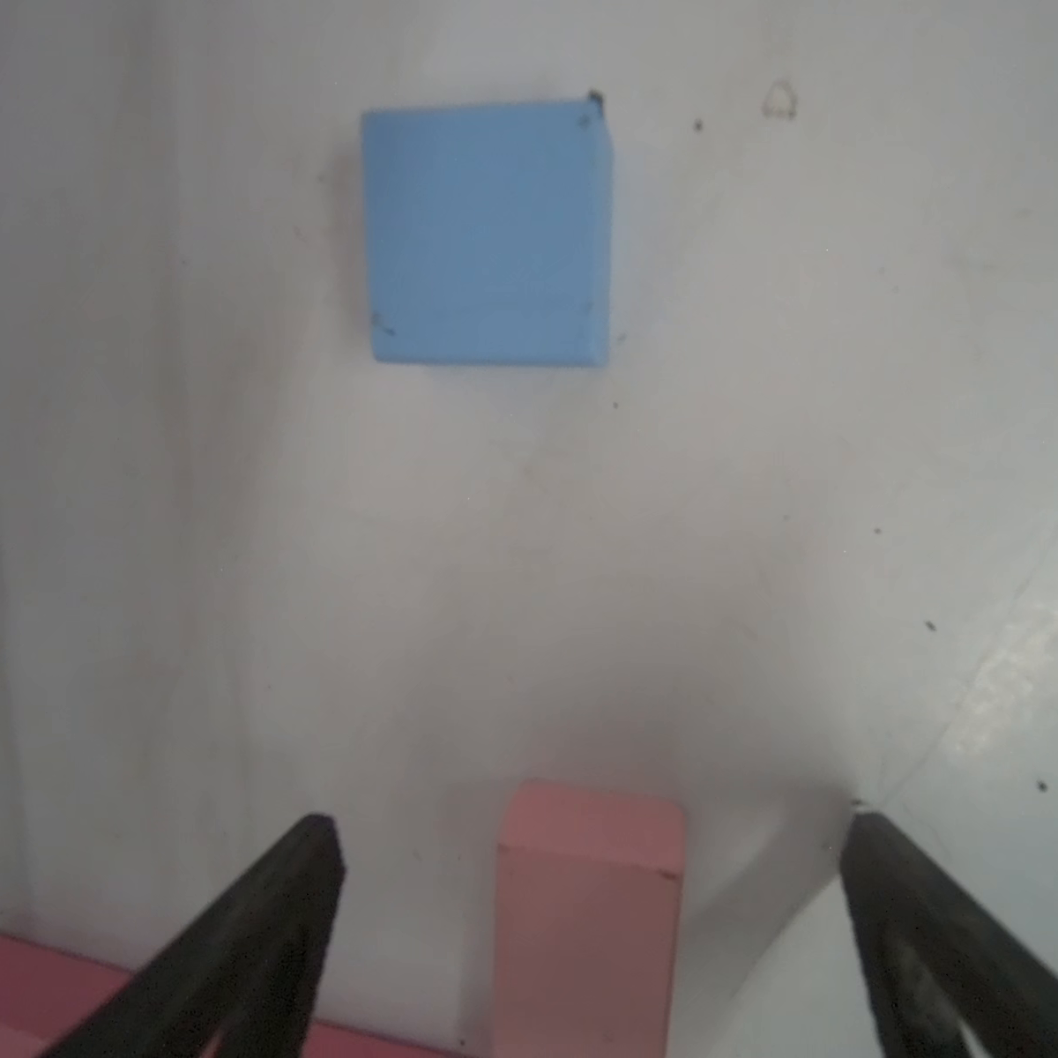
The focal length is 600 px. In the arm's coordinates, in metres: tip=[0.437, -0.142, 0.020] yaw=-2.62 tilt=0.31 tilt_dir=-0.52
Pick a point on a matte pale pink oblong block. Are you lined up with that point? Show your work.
Matte pale pink oblong block: at (584, 915)
Going straight down, the gripper lands at: (595, 851)
Gap right in the picture ≈ -0.001 m
Gap up in the picture ≈ -0.008 m
Picture right, in the arm's axes = (cos(yaw), sin(yaw)) = (cos(-2.62), sin(-2.62)) = (-0.867, -0.498)
Picture up, in the arm's axes = (-sin(yaw), cos(yaw)) = (0.498, -0.867)
Move = gap right × picture right + gap up × picture up = -0.001 × (-0.867, -0.498) + (-0.008) × (0.498, -0.867) = (-0.003, 0.007) m
Target = tip + move = (0.437, -0.142) + (-0.003, 0.007) = (0.434, -0.135) m
Length of the move = √((-0.003)² + 0.007²) = 0.008 m
Lined up (within 0.02 m)? 0.008 < 0.02, so yes
